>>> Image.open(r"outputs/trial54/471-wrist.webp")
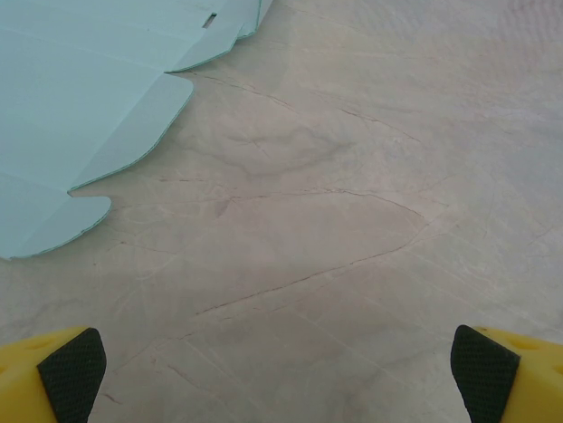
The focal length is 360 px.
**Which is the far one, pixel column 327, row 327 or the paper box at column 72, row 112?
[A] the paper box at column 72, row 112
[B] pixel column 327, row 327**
[A]

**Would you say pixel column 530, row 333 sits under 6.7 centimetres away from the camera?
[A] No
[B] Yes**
[A]

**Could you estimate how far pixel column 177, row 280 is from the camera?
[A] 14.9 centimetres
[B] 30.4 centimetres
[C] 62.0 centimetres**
[A]

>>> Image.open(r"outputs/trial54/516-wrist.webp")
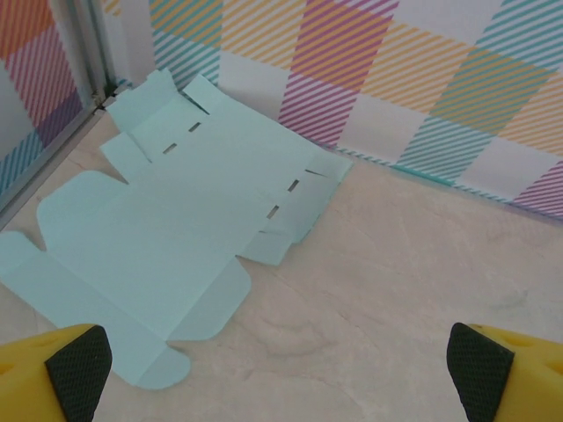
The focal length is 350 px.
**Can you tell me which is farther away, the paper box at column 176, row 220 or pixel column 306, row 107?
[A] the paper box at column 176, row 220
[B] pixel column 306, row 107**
[B]

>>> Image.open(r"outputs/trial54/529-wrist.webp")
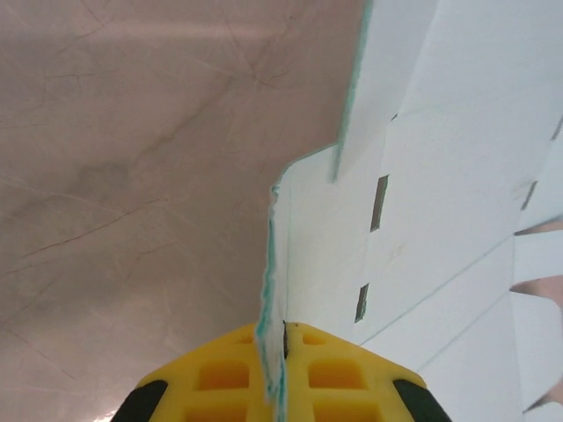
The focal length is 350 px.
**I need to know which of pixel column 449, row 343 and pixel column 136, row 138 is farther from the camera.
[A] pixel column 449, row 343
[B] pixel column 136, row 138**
[A]

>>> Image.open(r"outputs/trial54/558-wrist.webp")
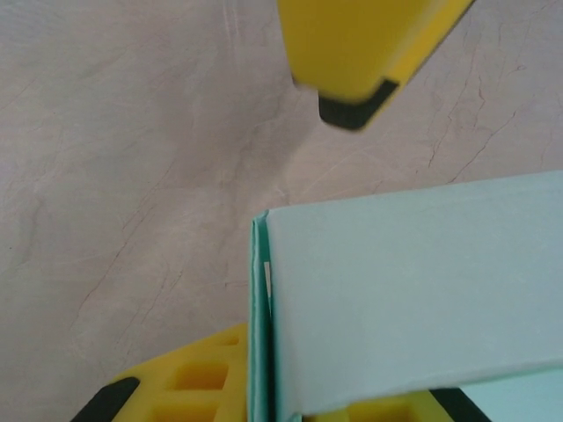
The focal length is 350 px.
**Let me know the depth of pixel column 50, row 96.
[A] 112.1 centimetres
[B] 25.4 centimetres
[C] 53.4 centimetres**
[B]

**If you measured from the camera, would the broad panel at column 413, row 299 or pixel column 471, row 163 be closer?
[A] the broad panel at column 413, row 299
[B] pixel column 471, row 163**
[A]

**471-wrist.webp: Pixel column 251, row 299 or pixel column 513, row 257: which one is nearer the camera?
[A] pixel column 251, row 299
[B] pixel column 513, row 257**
[A]

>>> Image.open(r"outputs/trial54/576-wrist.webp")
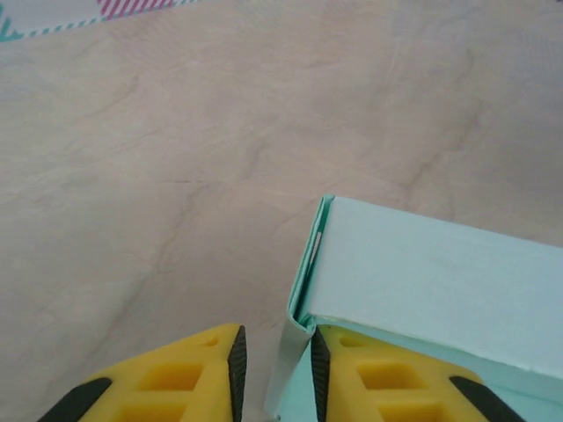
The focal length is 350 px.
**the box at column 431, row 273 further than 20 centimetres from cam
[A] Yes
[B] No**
[B]

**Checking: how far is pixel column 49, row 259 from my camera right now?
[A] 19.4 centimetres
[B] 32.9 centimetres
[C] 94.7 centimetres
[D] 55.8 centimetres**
[A]

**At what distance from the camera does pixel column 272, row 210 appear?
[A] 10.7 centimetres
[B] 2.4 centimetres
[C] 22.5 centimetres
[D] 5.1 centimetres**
[C]

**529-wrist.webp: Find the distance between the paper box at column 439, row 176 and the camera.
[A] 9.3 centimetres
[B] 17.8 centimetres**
[B]

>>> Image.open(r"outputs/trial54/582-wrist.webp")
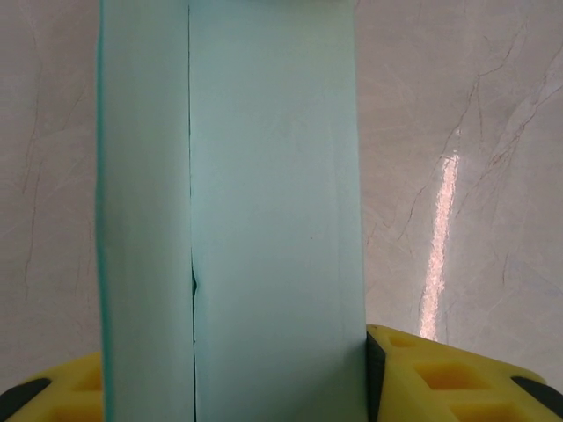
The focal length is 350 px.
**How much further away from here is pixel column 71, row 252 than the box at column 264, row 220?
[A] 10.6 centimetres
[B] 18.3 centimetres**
[A]

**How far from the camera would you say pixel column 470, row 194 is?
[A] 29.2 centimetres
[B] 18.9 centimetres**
[B]

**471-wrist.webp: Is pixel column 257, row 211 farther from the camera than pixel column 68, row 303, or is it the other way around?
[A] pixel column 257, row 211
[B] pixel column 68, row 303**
[A]

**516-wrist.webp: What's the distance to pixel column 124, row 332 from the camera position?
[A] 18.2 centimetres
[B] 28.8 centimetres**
[B]

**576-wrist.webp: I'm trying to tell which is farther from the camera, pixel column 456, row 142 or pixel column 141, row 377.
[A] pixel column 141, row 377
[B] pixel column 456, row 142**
[B]

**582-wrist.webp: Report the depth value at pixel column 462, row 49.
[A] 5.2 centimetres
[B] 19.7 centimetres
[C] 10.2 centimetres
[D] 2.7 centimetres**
[B]

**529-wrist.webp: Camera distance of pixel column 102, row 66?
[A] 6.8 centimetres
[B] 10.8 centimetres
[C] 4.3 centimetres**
[B]

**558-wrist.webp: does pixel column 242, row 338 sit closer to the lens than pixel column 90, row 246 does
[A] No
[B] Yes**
[B]

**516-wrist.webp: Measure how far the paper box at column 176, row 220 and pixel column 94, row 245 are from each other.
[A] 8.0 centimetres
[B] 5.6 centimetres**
[A]

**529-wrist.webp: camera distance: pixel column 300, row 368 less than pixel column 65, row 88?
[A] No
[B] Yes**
[B]

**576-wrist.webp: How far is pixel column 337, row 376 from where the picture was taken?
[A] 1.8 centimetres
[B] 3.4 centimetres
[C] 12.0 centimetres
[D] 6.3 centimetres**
[D]

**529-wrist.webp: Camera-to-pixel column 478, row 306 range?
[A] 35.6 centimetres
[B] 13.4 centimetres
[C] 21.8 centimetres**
[C]

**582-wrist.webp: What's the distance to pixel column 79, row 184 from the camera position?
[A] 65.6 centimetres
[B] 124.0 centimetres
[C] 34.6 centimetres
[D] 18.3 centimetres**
[D]

